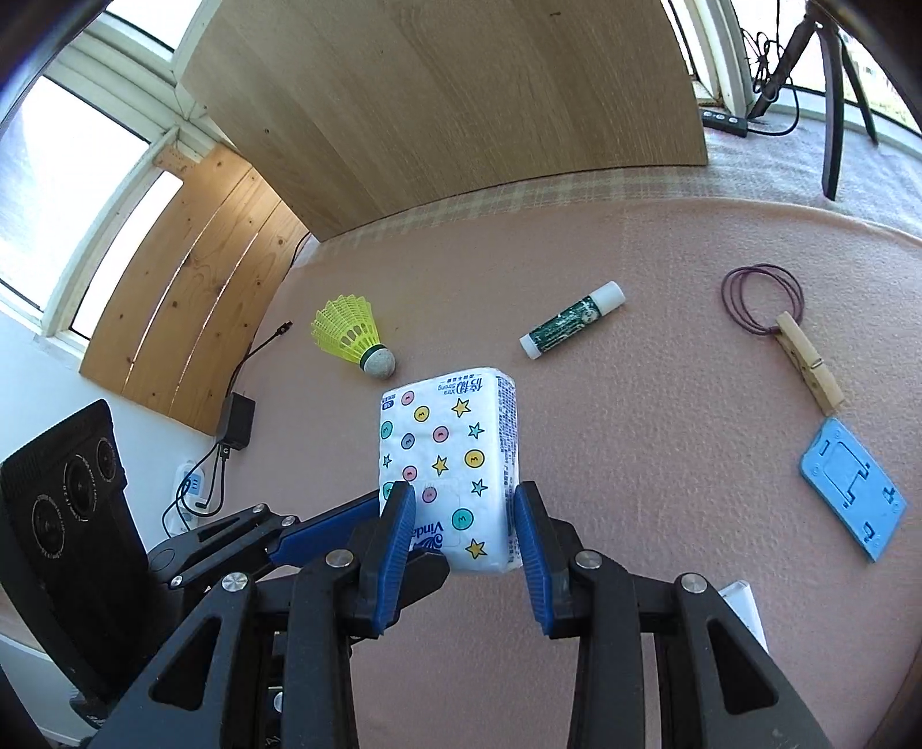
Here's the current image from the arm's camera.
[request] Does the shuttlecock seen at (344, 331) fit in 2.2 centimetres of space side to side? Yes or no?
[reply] No.
